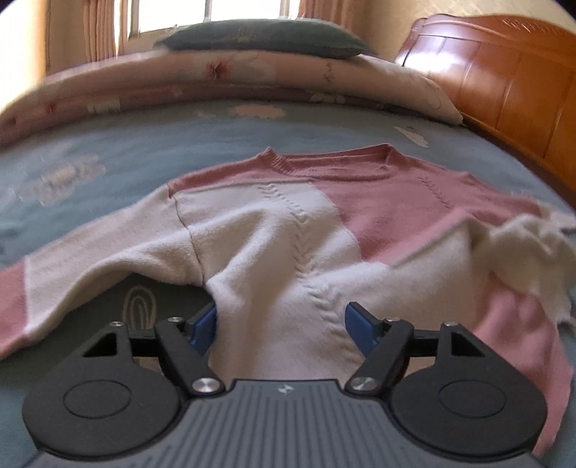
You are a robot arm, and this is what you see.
Question: How far does the camera sit from pixel column 436, row 339? Answer in centimetres. Number only.
Answer: 8.0

Question: Say the depth of pixel column 141, row 56. Answer in centimetres. Number only.
Answer: 60.1

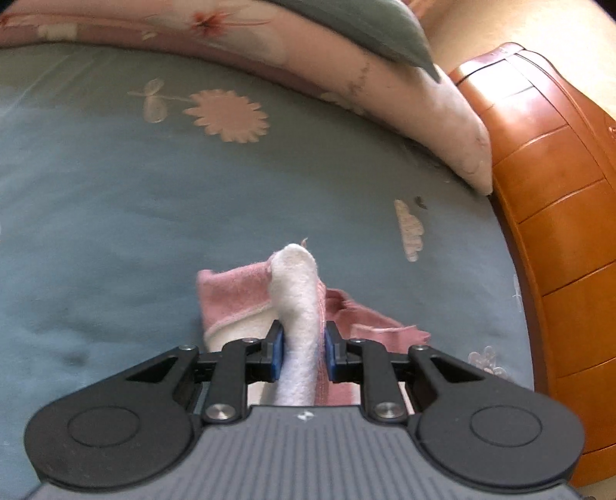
Question: How far does the camera sit from pixel column 376, row 452? Answer in centimetres. Number only.
Answer: 4.8

Question: Say the depth of pixel column 376, row 289. Answer in centimetres. Number only.
Answer: 42.5

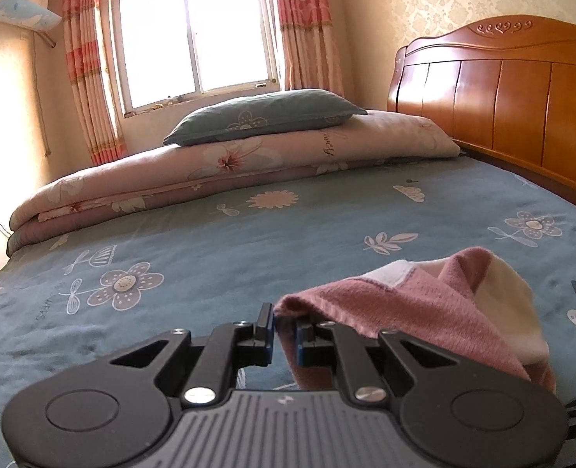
Question: How far does the camera sit from pixel column 283, row 7? Answer in centimetres. Number only.
Answer: 187.4

Question: Say the depth of pixel column 192, row 302. Answer in centimetres. Number only.
Answer: 45.2

